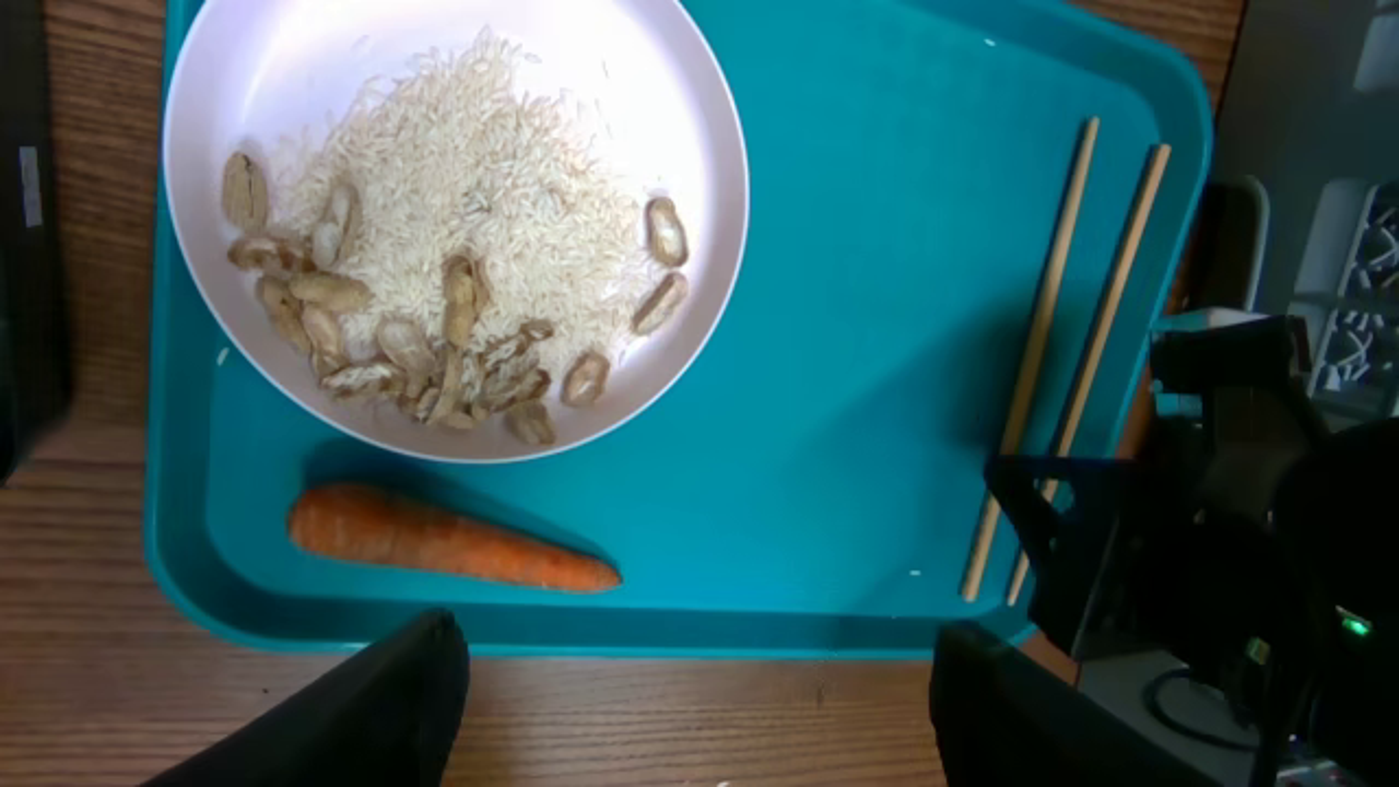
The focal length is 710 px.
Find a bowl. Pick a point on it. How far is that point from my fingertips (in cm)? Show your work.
Where the fingertips would meet: pixel (694, 647), depth ≈ 9.5 cm
Bowl: pixel (278, 55), depth ≈ 22.1 cm
Forward = object depth − fingertip depth = 22.1 − 9.5 = 12.6 cm
Right of the fingertips ≈ -13.2 cm
Down from the fingertips ≈ -14.1 cm
Straight-line distance = √(forward² + right² + down²) = √(12.6² + (-13.2)² + (-14.1)²) = 23.1 cm
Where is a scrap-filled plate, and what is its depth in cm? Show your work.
Position in the image: (508, 119)
Edge pixels: (175, 230), (746, 230)
Size in the image = 746 − 175 = 571 px
Real size ≈ 18.4 cm
Depth = focal length × real size / size in the image = 710 × 18.4 / 571 = 22.9 cm
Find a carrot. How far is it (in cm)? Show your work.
Position in the image: (353, 523)
Edge pixels: (292, 514), (586, 556)
Size in the image = √((586 − 292)² + (556 − 514)²) = 297 px
Real size ≈ 11.0 cm
Depth = focal length × real size / size in the image = 710 × 11.0 / 297 = 26.3 cm
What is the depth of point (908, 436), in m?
0.337
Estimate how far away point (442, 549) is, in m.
0.263
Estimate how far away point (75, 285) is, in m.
0.230
